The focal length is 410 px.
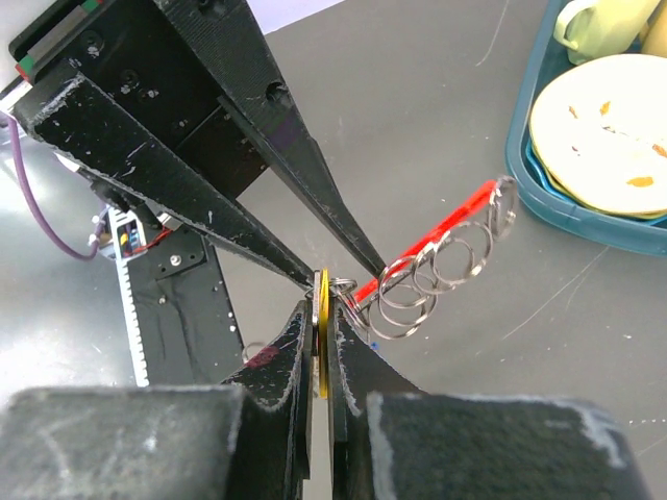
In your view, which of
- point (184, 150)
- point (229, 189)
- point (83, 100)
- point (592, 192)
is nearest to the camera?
point (83, 100)

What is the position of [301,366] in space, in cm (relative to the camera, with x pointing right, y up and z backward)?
(-0.7, -2.5, -9.2)

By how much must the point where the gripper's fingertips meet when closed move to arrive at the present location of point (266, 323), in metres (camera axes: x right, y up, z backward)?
(-0.074, -0.061, -0.325)

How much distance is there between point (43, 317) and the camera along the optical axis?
1.712ft

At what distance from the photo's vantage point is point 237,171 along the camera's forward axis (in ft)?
0.582

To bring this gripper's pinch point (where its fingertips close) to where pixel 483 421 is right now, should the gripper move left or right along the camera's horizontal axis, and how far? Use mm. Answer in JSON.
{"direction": "right", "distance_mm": 16}

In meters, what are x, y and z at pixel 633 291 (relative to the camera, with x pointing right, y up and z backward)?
(0.313, -0.040, -0.422)

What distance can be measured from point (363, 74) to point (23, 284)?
557mm

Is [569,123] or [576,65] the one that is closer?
[569,123]

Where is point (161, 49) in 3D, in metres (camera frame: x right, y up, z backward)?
(-0.052, 0.062, -0.122)

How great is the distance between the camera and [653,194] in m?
0.413

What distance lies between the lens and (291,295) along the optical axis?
18.98 inches

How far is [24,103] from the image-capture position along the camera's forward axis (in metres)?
0.109

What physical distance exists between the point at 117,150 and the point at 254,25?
0.179 feet

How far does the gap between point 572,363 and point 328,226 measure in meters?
0.368

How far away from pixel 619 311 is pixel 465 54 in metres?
0.396

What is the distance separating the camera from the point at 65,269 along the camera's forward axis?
54.6cm

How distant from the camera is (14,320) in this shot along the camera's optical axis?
20.73 inches

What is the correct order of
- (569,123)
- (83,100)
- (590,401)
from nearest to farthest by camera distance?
(83,100)
(590,401)
(569,123)

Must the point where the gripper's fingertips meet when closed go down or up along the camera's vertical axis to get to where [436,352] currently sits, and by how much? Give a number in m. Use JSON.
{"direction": "down", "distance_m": 0.085}

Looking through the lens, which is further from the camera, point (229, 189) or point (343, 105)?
point (343, 105)

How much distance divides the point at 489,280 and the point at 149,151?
40.3 cm

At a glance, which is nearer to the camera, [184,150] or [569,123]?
[184,150]

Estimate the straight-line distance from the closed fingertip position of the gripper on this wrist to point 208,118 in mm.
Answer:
81

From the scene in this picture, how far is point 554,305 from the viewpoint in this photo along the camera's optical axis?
16.88 inches

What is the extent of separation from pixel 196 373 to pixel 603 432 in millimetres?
478

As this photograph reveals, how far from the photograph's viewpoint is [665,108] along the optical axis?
17.48 inches
